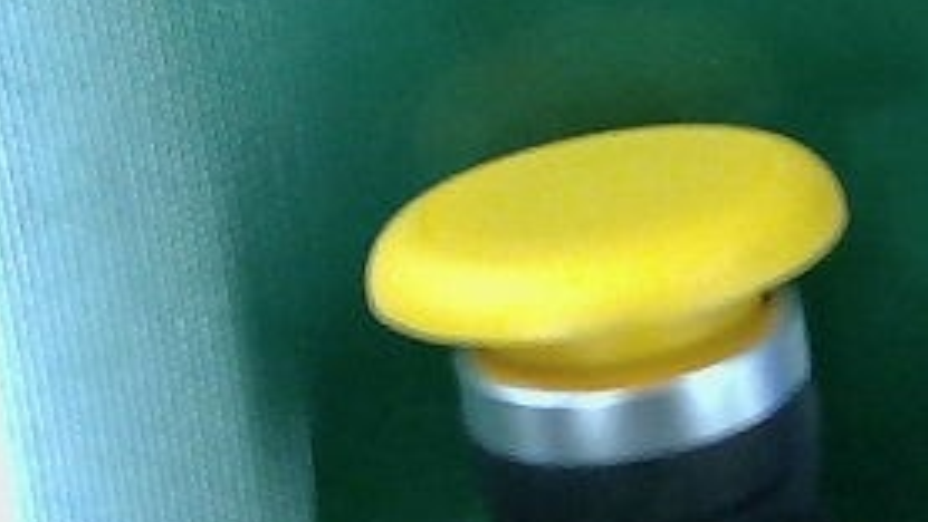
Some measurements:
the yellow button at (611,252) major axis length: 4 centimeters.
